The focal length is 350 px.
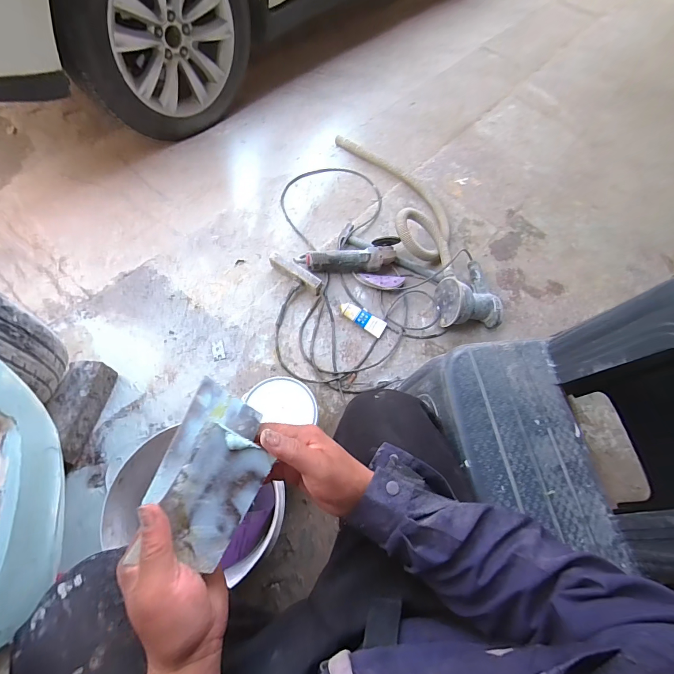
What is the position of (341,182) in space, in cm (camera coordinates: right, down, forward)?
(1.7, -56.0, 128.0)

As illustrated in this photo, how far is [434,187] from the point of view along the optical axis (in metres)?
1.305

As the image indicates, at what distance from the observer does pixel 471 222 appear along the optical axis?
125.6 cm

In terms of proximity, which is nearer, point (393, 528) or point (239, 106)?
point (393, 528)

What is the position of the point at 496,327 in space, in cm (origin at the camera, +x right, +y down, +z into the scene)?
(45.9, -2.7, 102.0)

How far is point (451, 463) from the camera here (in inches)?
20.15

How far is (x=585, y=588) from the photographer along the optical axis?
1.048 feet

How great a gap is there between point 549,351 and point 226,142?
138.4 centimetres

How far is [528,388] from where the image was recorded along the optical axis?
2.028 feet

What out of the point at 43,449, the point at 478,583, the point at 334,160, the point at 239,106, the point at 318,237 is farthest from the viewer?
the point at 239,106

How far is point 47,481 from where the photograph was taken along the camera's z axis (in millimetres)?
474

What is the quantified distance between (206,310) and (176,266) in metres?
0.175

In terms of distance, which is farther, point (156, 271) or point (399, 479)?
point (156, 271)

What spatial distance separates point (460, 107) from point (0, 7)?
1.524 meters

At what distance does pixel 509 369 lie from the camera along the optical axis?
633 millimetres

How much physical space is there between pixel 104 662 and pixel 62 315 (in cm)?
85.8

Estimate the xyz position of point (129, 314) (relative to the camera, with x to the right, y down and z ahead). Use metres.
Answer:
(-0.559, -0.060, 0.951)

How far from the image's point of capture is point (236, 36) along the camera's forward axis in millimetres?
1384

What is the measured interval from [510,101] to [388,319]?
51.50 inches

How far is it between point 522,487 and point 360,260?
70.5 cm

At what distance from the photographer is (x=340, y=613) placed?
1.237 feet

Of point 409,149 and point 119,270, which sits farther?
point 409,149

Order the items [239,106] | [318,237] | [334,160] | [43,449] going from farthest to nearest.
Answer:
[239,106], [334,160], [318,237], [43,449]
